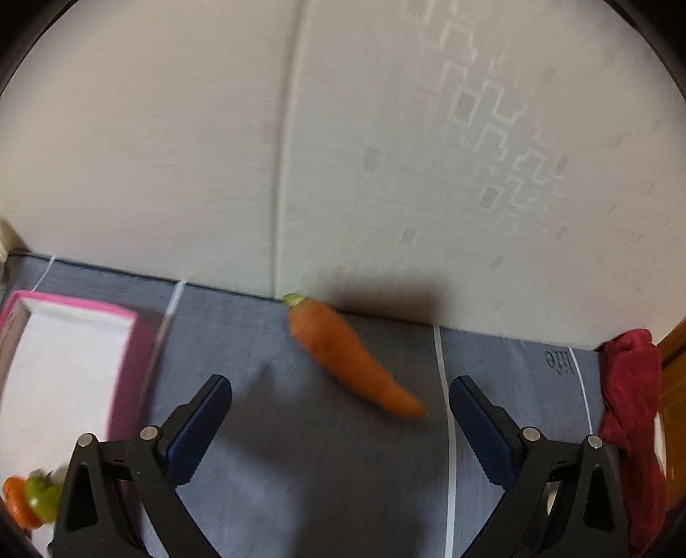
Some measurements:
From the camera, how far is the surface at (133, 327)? 11.8 centimeters.
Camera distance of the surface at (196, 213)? 12.9 centimeters.
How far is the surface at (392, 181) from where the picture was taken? 11.2 centimeters.
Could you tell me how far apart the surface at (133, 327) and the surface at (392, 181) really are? 16.2 centimeters.
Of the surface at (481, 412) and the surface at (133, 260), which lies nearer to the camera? The surface at (481, 412).
